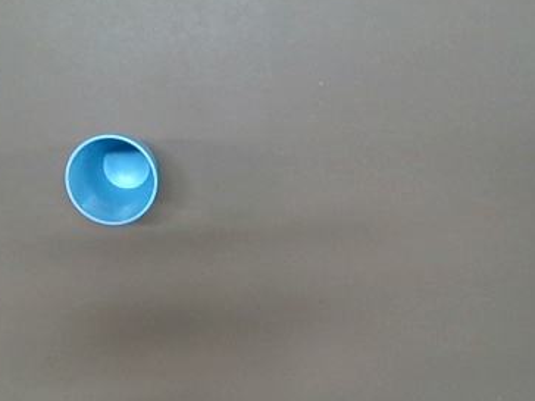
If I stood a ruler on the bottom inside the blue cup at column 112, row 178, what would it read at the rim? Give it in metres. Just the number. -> 0.10
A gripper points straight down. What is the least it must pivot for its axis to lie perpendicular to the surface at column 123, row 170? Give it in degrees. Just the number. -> 2
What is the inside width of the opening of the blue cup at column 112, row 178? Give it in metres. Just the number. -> 0.07
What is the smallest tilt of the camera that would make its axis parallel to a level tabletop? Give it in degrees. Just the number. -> 77
